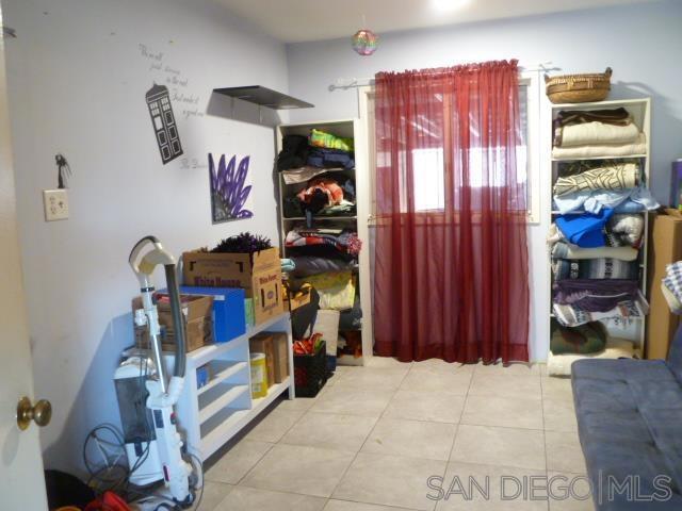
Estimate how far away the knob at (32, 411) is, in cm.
101.0
